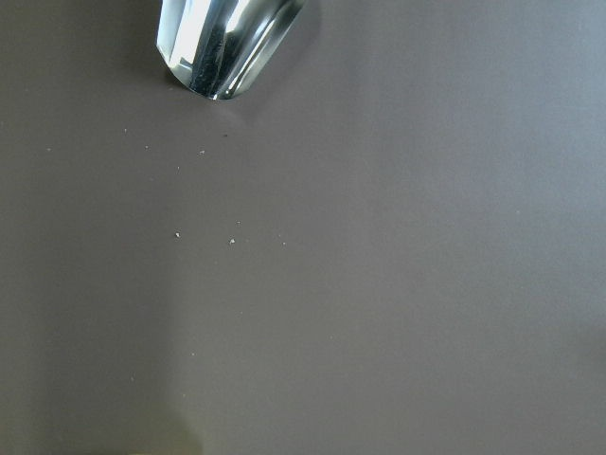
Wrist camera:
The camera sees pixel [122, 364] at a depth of 32cm.
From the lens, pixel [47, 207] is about 31cm away.
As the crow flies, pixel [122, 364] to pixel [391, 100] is 28cm.
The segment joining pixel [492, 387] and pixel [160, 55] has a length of 36cm.
